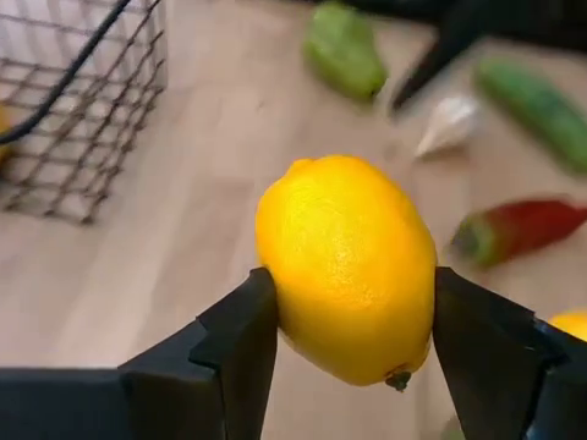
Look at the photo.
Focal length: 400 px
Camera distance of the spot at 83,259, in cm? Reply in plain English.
Looking through the camera, the spot at 83,259 is about 28.6 cm away.
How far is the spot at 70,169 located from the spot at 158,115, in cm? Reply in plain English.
The distance from the spot at 70,169 to the spot at 158,115 is 8.8 cm.
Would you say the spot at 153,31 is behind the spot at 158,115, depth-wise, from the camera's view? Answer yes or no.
yes
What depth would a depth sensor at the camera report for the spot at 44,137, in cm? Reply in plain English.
The spot at 44,137 has a depth from the camera of 34.1 cm.
